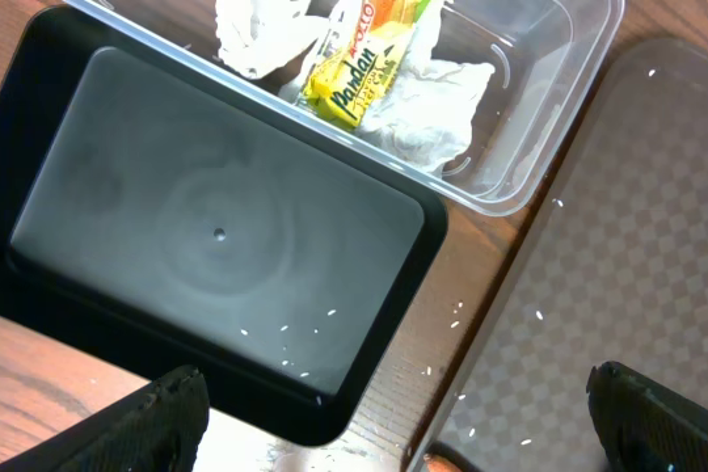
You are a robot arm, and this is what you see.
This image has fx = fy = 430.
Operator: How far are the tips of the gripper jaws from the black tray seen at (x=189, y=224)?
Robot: 25.0 cm.
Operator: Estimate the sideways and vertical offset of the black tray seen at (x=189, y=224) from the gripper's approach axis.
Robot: Left: 14.3 cm / down: 5.1 cm.
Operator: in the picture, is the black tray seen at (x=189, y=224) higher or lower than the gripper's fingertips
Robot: Higher.
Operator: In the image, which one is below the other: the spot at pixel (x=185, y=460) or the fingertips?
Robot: The spot at pixel (x=185, y=460).
